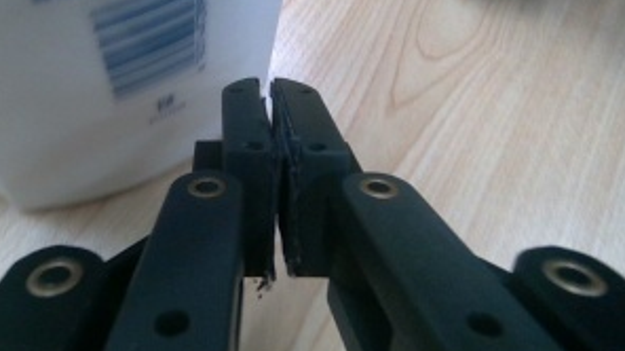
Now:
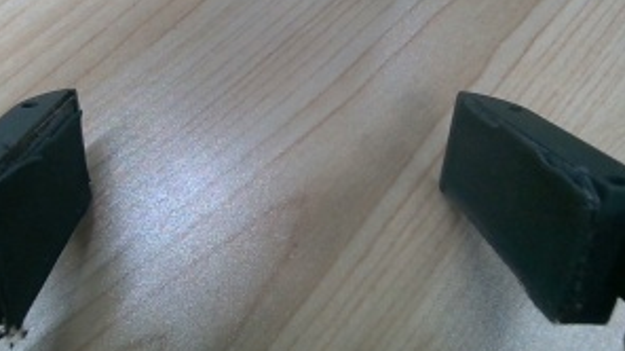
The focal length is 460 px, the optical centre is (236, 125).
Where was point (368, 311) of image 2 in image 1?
out of view
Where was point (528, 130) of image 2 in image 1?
on the gripper
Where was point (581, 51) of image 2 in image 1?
hidden
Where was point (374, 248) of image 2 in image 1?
out of view
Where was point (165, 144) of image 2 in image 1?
out of view
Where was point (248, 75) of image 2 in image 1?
out of view
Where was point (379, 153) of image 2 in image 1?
out of view
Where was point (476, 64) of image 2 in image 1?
[290, 329]
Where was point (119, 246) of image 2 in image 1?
out of view
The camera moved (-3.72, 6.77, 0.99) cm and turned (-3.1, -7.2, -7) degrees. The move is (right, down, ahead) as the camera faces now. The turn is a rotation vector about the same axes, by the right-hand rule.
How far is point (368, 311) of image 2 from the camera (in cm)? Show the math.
Same point in image 1: out of view, so can't triangulate
Depth by eye ≈ 9.2 cm
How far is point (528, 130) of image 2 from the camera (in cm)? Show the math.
Same point in image 1: it moves with the camera, so can't triangulate
Depth by eye ≈ 7.1 cm
